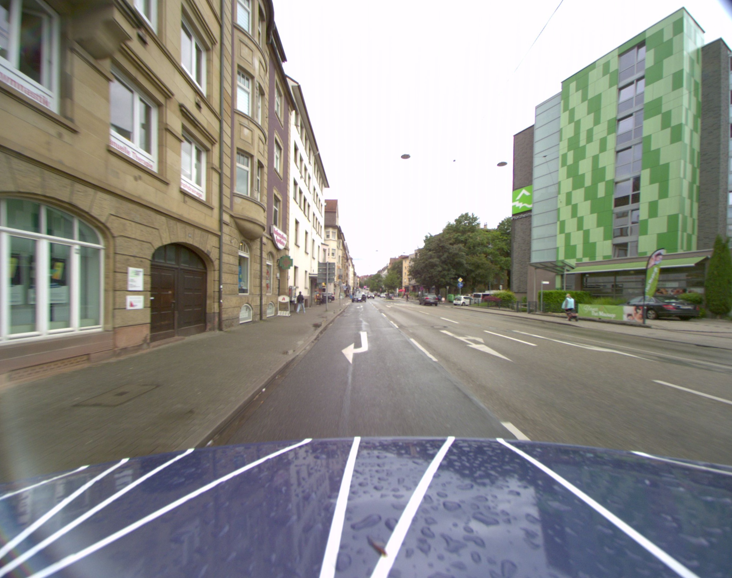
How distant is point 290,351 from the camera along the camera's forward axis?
311 inches

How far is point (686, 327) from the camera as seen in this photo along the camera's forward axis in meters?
13.8

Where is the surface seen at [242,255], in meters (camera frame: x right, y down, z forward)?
(-5.51, -1.47, 12.24)

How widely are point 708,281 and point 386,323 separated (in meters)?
18.4

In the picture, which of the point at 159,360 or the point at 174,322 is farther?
the point at 174,322

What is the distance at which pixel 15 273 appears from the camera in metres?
4.44

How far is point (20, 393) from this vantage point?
13.0 feet

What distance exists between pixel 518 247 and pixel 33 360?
38.7 meters

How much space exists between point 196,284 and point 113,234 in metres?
3.51

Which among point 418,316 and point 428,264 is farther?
point 428,264

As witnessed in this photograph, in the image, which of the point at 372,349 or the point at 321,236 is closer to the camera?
the point at 372,349

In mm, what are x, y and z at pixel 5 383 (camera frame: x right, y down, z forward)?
(-5226, 1366, 3812)

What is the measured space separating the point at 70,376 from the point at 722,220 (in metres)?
38.1

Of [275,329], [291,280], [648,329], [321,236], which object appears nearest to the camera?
[275,329]

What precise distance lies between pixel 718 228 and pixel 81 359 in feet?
121

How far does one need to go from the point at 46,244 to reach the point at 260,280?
8759 mm

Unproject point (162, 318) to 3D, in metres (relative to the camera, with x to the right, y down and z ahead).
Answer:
(-5.57, 0.82, 7.39)

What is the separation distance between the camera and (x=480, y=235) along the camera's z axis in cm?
6161

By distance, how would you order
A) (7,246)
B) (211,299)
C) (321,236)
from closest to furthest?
(7,246)
(211,299)
(321,236)

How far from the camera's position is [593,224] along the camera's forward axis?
2582cm

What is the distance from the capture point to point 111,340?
18.1 feet

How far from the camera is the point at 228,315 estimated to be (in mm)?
10388

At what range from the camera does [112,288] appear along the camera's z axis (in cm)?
553
